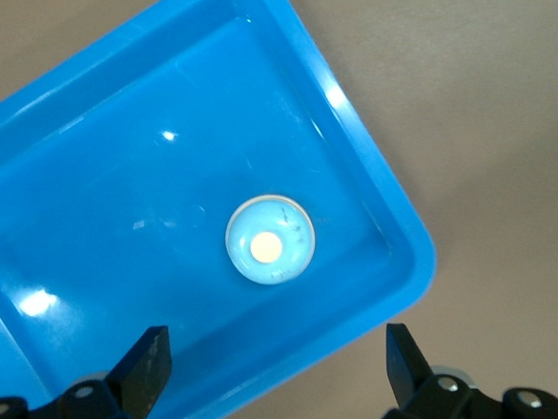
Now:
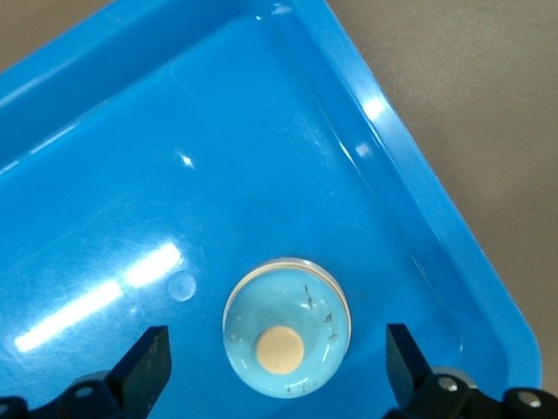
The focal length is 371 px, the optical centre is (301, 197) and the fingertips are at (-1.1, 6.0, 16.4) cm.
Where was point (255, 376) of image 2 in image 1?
[249, 268]
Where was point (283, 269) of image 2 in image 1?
[267, 200]
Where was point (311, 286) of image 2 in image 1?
[286, 209]
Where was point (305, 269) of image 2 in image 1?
[282, 200]
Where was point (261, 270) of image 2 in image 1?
[251, 202]
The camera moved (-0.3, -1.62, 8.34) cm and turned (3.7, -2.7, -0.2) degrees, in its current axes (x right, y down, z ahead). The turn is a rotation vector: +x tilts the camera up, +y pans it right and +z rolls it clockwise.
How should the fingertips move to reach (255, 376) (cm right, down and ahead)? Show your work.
Same point in image 1: (249, 268)
Lens distortion: small
With the camera's turn undone = (249, 268) rotated by (-3.7, 2.7, 0.2) degrees = (266, 293)
Disparity in y = 293 − 376 = -83 px
Pixels from centre = 293 − 197 = 96 px
Depth = (focal length × move down − pixels from centre × move ahead) ÷ disparity = (371 × (-1.62) − 96 × 8.34) ÷ (-83) = (-601.02 − 800.64) ÷ (-83) = -1401.66 ÷ (-83) = 16.9 cm
Right of the camera = (x − centre x) × depth ÷ focal length = (255 − 301) × 16.9 ÷ 371 = -2.1 cm
Down from the camera = (y − centre y) × depth ÷ focal length = (376 − 197) × 16.9 ÷ 371 = 8.2 cm
From the fingertips = (right, down, depth) − fingertips = (-2.1, 8.2, 16.9) − (-1.1, 6.0, 16.4) = (-1.0, 2.2, 0.5) cm
Is that point where the fingertips would close? no
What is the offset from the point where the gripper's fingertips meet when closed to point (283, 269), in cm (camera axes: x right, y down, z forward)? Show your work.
Same point in image 1: (267, 200)
Lens distortion: small
With the camera's turn undone = (267, 200) rotated by (-3.7, 2.7, 0.2) degrees = (284, 224)
Disparity in y = 224 − 269 = -45 px
Pixels from centre = 224 − 197 = 27 px
Depth = (focal length × move down − pixels from centre × move ahead) ÷ disparity = (371 × (-1.62) − 27 × 8.34) ÷ (-45) = (-601.02 − 225.18) ÷ (-45) = -826.2 ÷ (-45) = 18.4 cm
Right of the camera = (x − centre x) × depth ÷ focal length = (283 − 301) × 18.4 ÷ 371 = -0.9 cm
Down from the camera = (y − centre y) × depth ÷ focal length = (269 − 197) × 18.4 ÷ 371 = 3.6 cm
From the fingertips = (right, down, depth) − fingertips = (-0.9, 3.6, 18.4) − (-1.1, 6.0, 16.4) = (0.2, -2.4, 2.0) cm
Is that point where the fingertips would close? no
